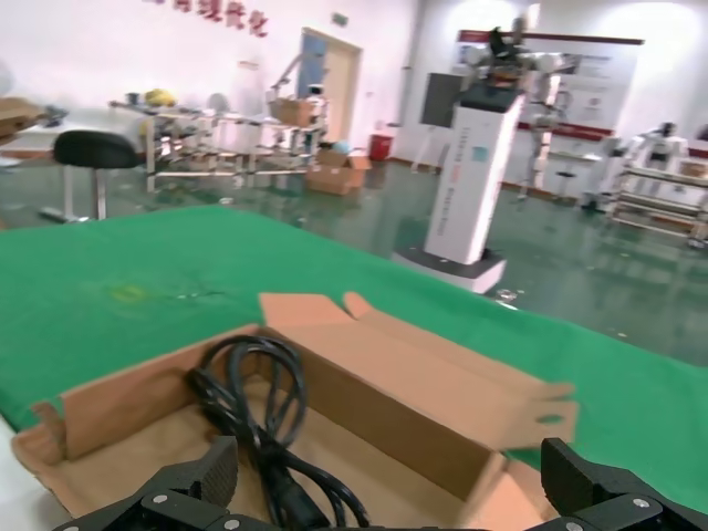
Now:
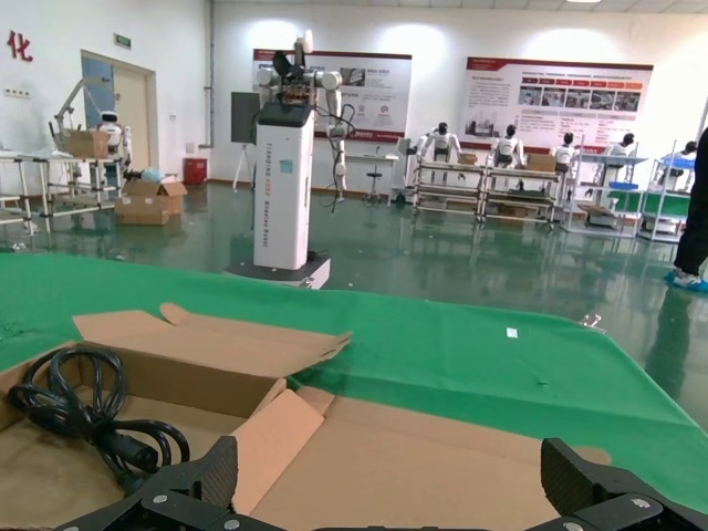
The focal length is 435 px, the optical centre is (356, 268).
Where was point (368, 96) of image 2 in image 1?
[578, 86]
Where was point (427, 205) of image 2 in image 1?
[625, 217]
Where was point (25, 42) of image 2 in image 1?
[264, 20]
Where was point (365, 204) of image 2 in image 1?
[550, 205]
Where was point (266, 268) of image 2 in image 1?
[435, 257]
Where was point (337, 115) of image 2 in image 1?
[548, 103]
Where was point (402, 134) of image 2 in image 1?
[609, 132]
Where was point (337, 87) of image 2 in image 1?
[554, 72]
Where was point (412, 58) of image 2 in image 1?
[643, 43]
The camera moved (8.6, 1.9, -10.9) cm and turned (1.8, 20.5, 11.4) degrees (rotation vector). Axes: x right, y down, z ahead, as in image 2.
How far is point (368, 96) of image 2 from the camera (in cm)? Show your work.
Match in image 1: (578, 86)
Lens distortion: small
Corrected for the turn = (578, 86) rotated by (-1.8, -20.5, -11.4) degrees = (372, 96)
Disparity in x = 372 − 368 = 4 px, too small to triangulate
Estimated depth ≈ 664.0 cm
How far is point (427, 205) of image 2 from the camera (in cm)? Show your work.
Match in image 1: (625, 217)
Lens distortion: small
Corrected for the turn = (625, 217) rotated by (-1.8, -20.5, -11.4) degrees = (431, 206)
Disparity in x = 431 − 427 = 4 px, too small to triangulate
Estimated depth ≈ 648.7 cm
